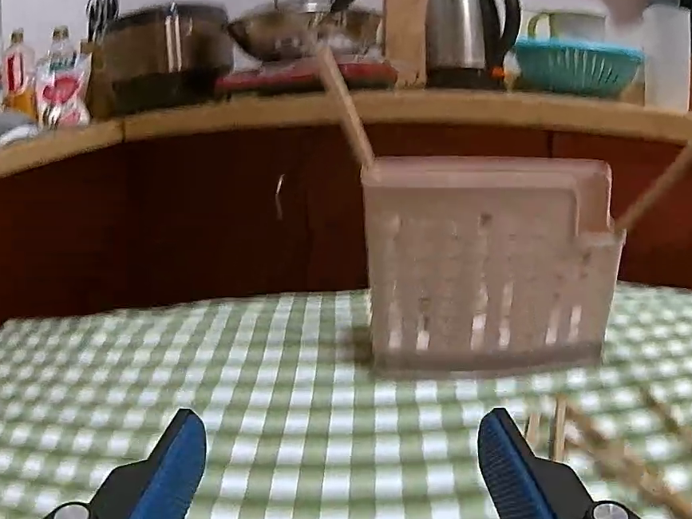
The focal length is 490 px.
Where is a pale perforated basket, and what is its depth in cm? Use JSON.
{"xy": [492, 256], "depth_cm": 30.4}
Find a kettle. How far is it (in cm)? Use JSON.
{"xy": [469, 43], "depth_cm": 75.5}
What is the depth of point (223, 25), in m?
0.943
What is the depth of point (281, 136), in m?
0.722
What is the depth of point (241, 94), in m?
0.848
